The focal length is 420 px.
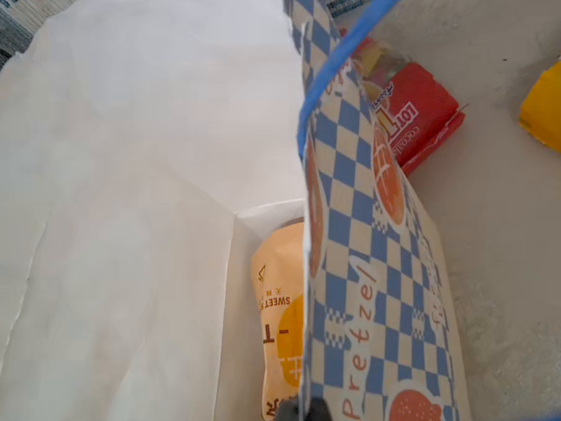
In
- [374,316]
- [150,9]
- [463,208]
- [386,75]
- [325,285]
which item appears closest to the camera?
[325,285]

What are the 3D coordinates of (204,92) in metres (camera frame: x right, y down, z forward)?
(-0.042, -0.062, 0.237)

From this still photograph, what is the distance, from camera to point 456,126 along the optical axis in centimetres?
36.5

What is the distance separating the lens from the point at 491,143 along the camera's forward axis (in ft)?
1.190

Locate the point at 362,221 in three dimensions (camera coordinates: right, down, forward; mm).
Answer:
(29, 4, 146)

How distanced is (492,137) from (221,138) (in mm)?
246

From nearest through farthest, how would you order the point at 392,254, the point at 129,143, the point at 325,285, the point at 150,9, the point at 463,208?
the point at 325,285
the point at 392,254
the point at 150,9
the point at 129,143
the point at 463,208

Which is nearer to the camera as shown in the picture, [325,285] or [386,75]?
[325,285]

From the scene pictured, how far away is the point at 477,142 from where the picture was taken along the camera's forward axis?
0.370m

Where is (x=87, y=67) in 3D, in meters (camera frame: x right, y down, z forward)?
(-0.105, -0.073, 0.231)

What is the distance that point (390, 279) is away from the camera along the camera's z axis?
0.160 m

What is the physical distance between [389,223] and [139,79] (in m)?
0.153

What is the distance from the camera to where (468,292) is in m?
0.326

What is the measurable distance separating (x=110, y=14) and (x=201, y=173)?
0.402ft

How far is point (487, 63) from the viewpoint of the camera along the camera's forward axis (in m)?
0.396

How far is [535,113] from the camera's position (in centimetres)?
31.3

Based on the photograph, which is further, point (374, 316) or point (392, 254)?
point (392, 254)

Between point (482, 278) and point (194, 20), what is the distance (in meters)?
0.273

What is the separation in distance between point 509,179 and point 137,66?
298 millimetres

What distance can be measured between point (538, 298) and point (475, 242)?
0.059 meters

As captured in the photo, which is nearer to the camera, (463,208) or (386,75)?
(463,208)

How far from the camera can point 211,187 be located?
1.063ft

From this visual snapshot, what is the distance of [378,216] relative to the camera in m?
0.159
